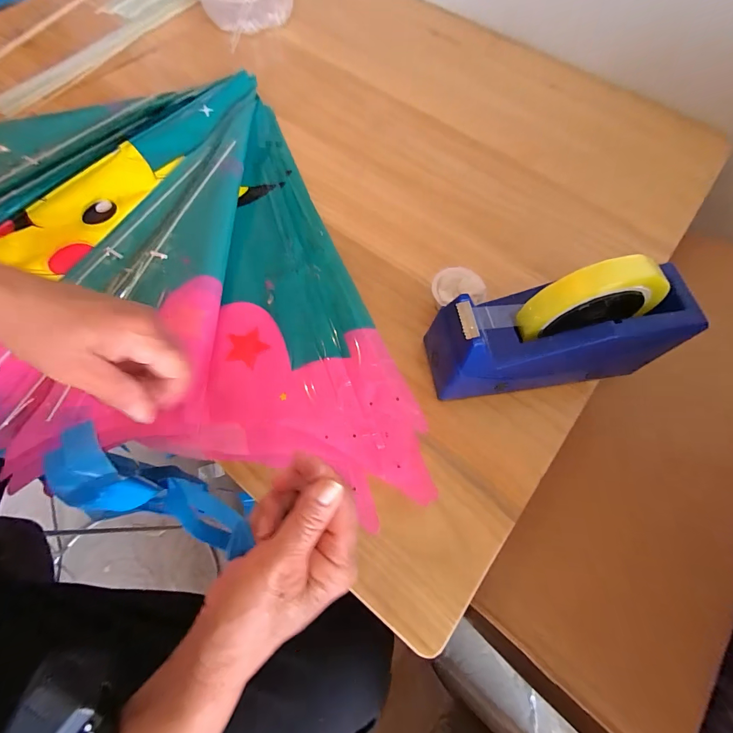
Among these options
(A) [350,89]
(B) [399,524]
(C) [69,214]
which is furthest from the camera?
(A) [350,89]

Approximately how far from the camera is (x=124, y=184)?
0.41m

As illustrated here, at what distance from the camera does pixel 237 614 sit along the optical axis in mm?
183

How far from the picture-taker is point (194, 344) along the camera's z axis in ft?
1.07

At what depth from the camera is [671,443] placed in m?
0.40

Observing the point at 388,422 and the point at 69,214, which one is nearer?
the point at 388,422

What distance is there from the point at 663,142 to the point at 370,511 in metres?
0.64

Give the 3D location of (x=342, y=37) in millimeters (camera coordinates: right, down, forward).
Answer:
(-40, -552, 600)

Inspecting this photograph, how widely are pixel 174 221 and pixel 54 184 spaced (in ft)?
0.49

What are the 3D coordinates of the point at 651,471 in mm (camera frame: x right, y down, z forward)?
(315, 116, 395)

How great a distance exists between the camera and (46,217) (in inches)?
15.29

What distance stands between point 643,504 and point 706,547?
2.22 inches

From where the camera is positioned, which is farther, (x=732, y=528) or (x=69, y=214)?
(x=69, y=214)

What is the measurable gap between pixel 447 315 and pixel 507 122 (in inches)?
15.65

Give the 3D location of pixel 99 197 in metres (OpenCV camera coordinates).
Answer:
(-0.301, -0.190, 0.402)

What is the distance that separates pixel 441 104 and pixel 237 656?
656mm

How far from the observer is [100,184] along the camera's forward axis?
406 mm

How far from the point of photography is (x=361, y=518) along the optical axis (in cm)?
29.5

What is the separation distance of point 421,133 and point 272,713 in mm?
645

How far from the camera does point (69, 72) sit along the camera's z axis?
54.6cm

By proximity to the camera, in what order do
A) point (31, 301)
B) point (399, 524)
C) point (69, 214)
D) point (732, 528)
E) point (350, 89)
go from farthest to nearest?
point (350, 89) > point (69, 214) > point (732, 528) > point (399, 524) > point (31, 301)

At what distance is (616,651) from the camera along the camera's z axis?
302mm

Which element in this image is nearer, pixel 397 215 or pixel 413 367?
pixel 413 367
